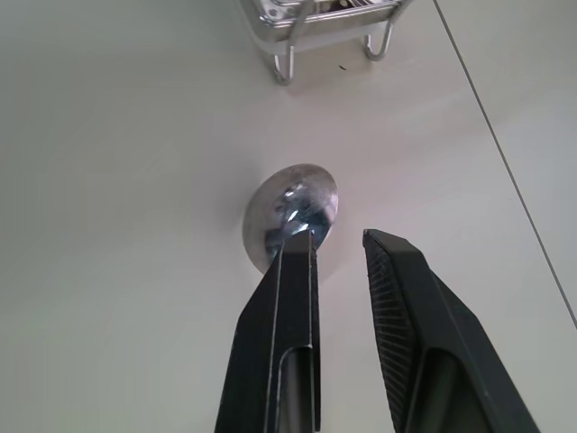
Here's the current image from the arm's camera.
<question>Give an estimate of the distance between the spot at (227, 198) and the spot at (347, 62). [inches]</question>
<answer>4.0 in</answer>
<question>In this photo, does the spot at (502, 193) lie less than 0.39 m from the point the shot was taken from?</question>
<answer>Yes</answer>
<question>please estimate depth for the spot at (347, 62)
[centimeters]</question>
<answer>19.0 cm</answer>
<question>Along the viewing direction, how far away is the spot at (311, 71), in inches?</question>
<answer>7.1 in</answer>
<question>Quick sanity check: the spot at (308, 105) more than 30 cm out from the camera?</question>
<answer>No</answer>
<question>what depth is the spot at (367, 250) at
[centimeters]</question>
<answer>8.9 cm</answer>
